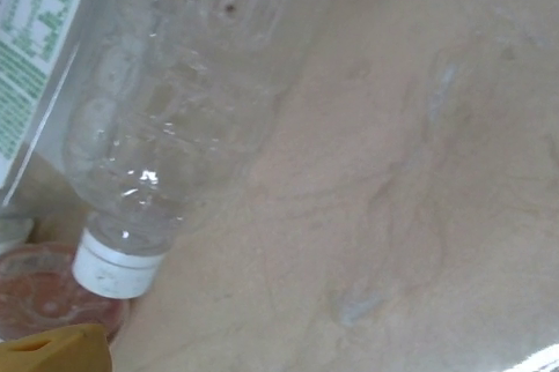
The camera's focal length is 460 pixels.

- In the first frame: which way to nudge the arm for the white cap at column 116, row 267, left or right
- left
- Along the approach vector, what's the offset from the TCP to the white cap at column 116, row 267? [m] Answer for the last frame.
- 0.063 metres
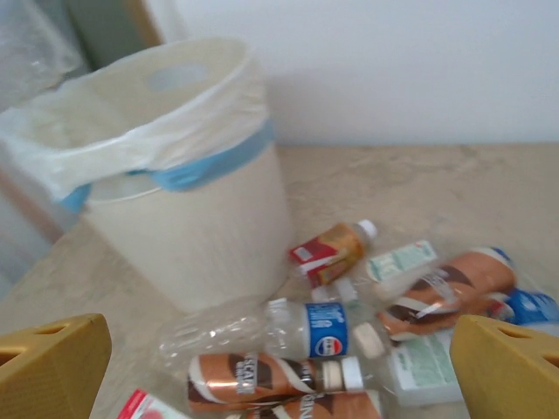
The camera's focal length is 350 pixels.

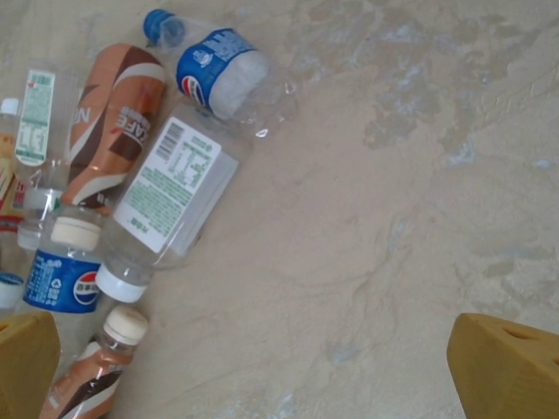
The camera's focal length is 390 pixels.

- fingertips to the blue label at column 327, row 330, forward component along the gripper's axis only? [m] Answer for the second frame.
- 0.196 metres
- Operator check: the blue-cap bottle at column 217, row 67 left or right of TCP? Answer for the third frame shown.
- left
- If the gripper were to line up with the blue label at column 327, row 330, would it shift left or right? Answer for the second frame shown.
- right
